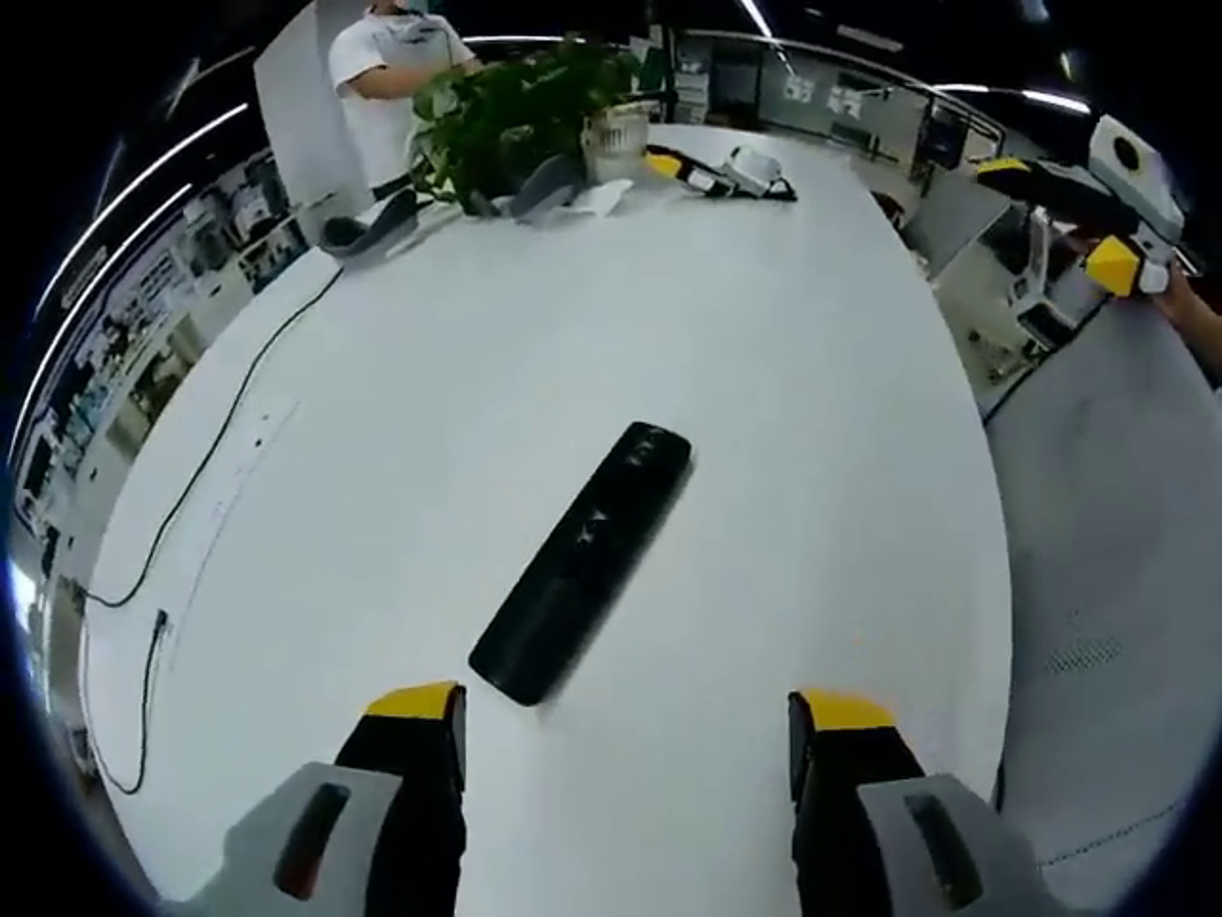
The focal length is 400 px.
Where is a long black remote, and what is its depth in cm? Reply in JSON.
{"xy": [531, 640], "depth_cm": 15.5}
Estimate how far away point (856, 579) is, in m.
0.176
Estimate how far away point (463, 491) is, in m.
0.210
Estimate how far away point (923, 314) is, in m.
0.302
